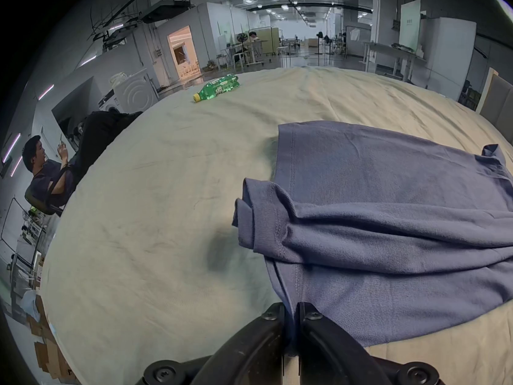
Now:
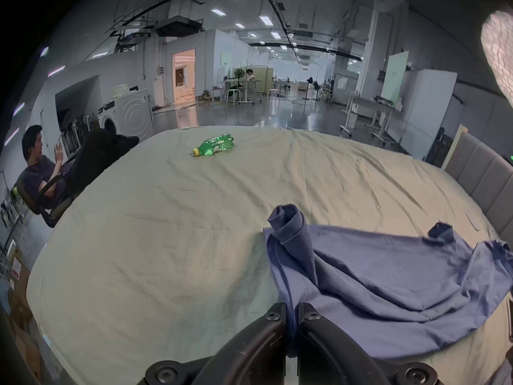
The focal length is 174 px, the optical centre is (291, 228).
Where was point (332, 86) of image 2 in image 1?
[345, 39]
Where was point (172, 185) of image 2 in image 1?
[168, 130]
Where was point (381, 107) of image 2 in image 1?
[402, 53]
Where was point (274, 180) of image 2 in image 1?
[288, 100]
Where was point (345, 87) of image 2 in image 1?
[359, 38]
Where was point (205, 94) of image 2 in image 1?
[210, 64]
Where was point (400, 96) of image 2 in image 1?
[420, 43]
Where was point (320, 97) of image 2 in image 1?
[334, 51]
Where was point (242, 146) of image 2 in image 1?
[249, 84]
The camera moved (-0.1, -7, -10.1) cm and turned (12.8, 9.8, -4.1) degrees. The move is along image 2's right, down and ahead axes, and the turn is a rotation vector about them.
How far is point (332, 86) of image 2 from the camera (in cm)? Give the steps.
Match in image 1: (345, 39)
Lens distortion: too large to triangulate
Depth: about 492.2 cm
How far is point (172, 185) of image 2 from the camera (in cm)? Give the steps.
Match in image 1: (168, 130)
Lens distortion: too large to triangulate
Depth: about 39.7 cm
